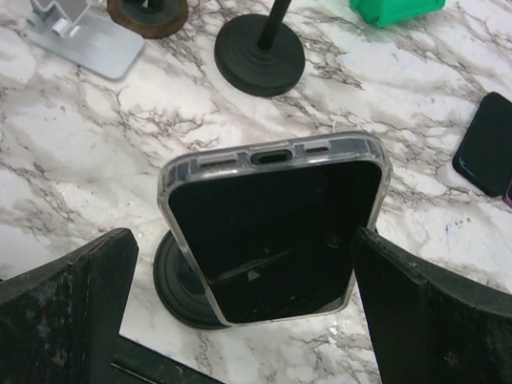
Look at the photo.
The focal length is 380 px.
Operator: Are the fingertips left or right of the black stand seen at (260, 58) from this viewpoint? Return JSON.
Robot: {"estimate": "left"}
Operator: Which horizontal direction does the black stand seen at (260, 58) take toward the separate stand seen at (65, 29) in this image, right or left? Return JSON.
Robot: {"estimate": "left"}
